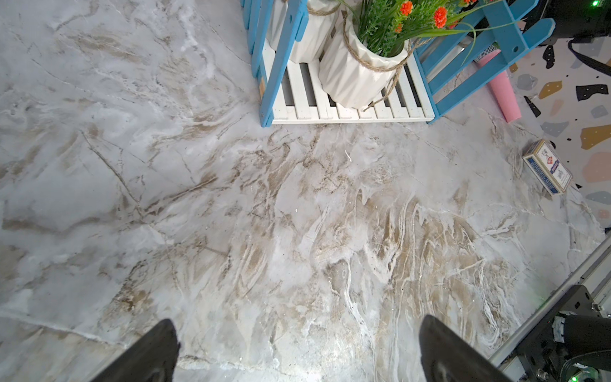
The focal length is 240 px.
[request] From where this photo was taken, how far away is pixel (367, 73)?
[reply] It's 27.9 cm away.
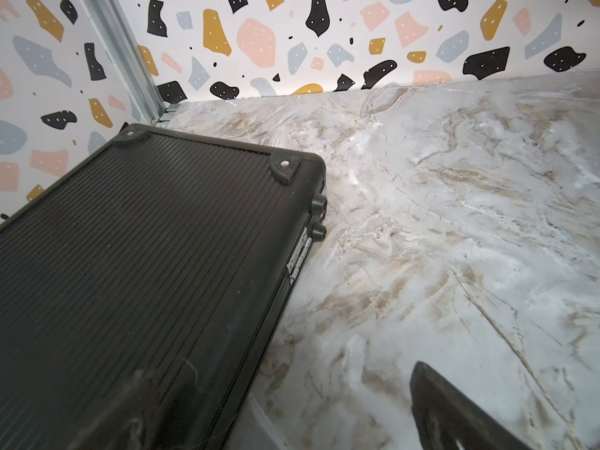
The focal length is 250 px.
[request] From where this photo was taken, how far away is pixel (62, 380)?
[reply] It's 10.2 cm away.
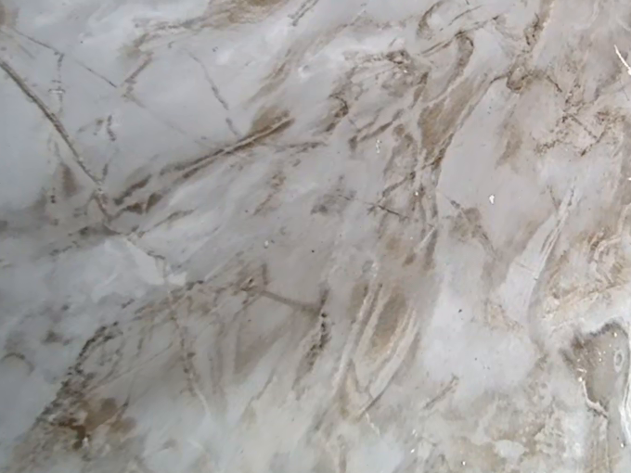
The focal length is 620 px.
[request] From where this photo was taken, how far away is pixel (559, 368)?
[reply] It's 26.9 cm away.
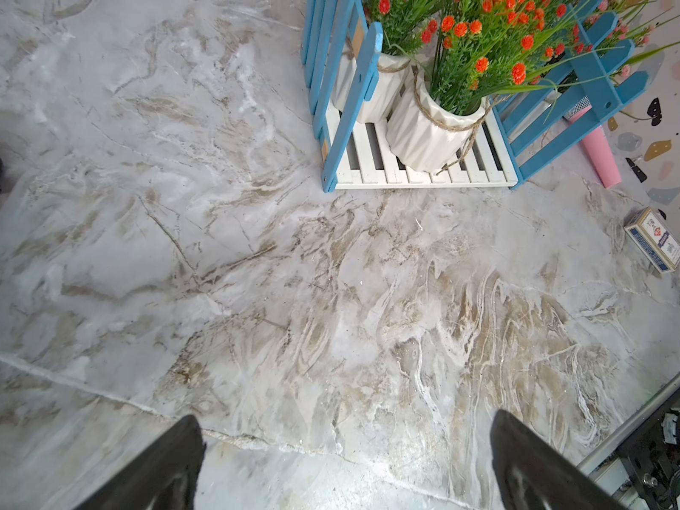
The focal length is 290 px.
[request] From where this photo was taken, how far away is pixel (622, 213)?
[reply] It's 47.0 cm away.
